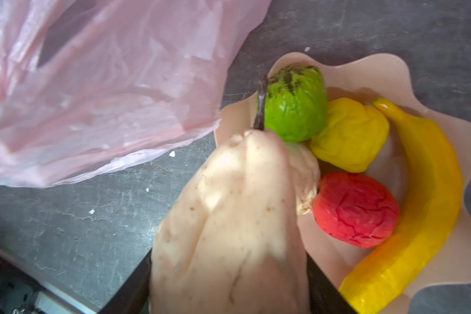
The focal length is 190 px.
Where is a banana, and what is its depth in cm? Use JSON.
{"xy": [378, 280], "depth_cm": 16.3}
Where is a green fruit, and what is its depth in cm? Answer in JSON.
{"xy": [296, 106], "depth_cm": 16.0}
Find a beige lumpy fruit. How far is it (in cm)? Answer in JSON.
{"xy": [219, 226], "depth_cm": 6.6}
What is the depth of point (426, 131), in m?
0.17
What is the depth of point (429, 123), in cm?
17.4
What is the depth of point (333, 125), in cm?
18.7
